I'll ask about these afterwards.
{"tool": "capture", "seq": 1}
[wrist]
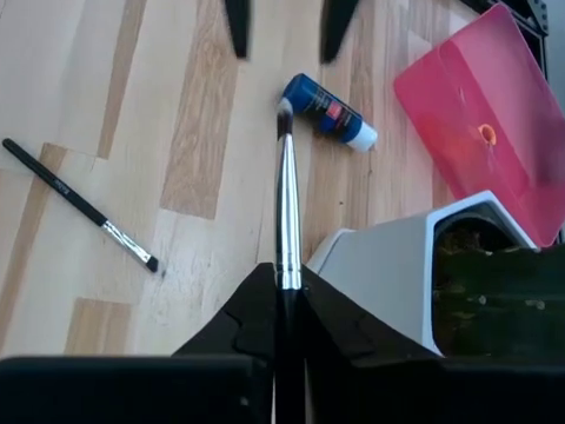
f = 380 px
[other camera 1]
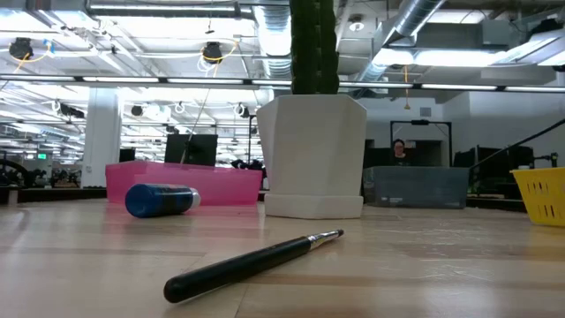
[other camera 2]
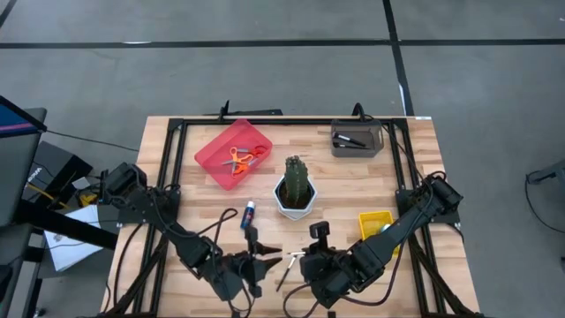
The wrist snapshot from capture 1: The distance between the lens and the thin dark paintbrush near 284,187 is 106 millimetres.
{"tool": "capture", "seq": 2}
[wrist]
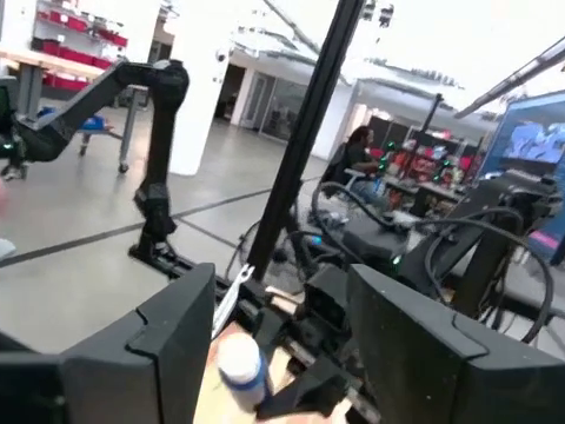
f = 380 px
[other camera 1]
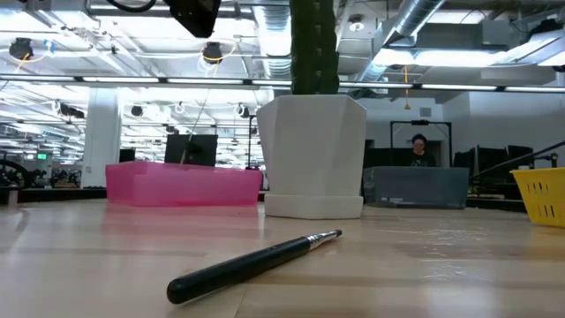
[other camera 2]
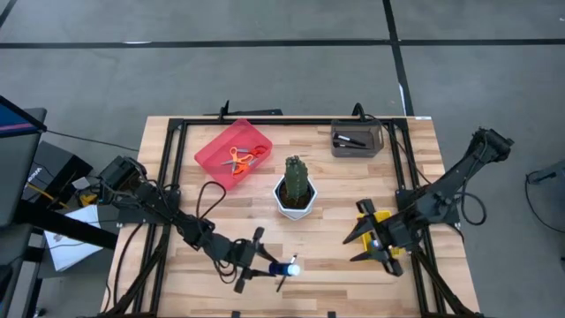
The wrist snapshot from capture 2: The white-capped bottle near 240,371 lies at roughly 240 millimetres from the camera.
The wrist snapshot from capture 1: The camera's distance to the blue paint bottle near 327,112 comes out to 357 millimetres.
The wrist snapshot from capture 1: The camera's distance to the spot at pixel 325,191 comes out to 379 millimetres.
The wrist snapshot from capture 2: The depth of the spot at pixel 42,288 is 2002 millimetres.
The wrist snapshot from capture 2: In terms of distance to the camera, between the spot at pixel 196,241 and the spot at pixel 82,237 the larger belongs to the spot at pixel 196,241.
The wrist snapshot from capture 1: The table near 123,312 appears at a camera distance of 259 millimetres.
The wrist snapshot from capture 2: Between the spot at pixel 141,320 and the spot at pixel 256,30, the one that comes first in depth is the spot at pixel 141,320.
